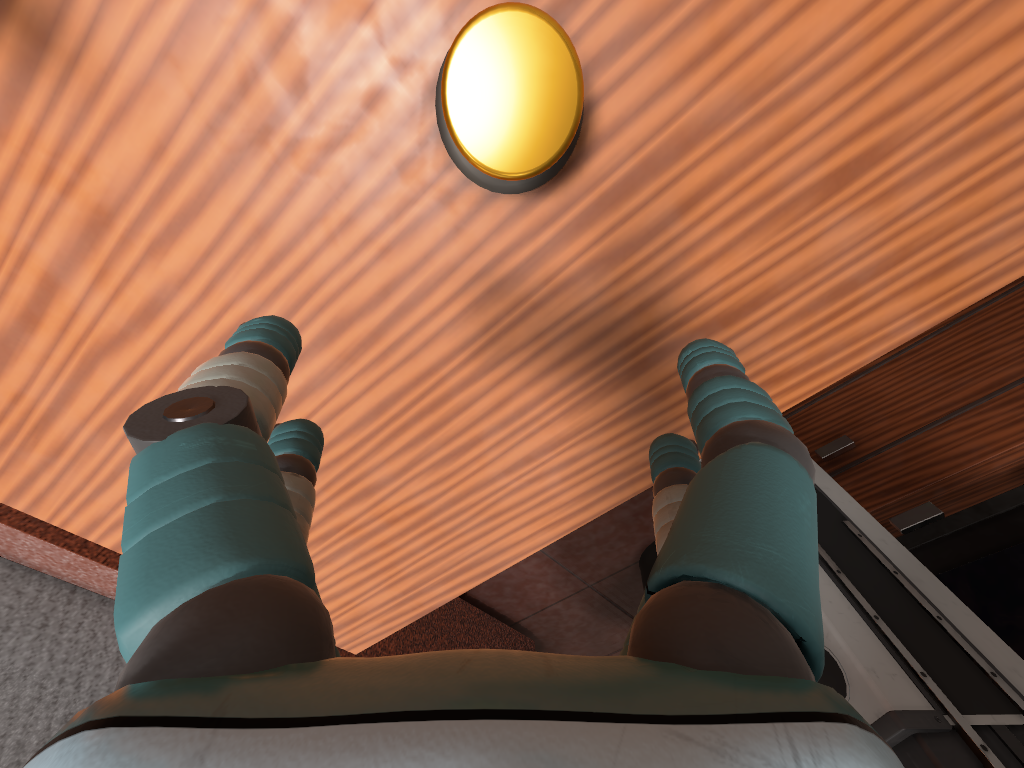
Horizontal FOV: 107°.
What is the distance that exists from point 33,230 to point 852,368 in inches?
24.93

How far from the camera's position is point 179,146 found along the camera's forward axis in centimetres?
23.5

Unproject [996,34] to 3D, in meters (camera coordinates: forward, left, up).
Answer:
(0.220, -0.281, 0.203)

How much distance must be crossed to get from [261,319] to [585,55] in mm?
234

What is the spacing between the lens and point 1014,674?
1.391 ft

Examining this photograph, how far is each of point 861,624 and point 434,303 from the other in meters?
0.62

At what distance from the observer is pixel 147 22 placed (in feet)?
0.68

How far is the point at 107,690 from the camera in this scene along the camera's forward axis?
88.9 cm

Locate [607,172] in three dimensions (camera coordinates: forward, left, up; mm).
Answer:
(250, -63, 139)

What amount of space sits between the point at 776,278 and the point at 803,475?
28.9cm

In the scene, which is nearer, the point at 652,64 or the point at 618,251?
the point at 652,64

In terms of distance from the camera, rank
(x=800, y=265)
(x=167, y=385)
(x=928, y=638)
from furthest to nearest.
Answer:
1. (x=928, y=638)
2. (x=167, y=385)
3. (x=800, y=265)

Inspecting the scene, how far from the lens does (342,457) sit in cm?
36.6

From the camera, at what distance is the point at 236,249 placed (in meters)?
0.27

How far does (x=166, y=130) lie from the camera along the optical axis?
0.758ft

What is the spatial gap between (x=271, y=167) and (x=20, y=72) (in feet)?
0.44

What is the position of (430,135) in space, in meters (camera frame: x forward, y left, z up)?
(0.236, 0.051, 0.155)

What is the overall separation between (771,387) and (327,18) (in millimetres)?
412

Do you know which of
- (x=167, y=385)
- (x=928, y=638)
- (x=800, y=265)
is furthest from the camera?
(x=928, y=638)

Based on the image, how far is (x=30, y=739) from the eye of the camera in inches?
30.59

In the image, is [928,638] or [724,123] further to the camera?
[928,638]

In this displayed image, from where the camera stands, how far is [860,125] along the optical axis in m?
0.24

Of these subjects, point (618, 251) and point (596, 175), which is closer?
point (596, 175)
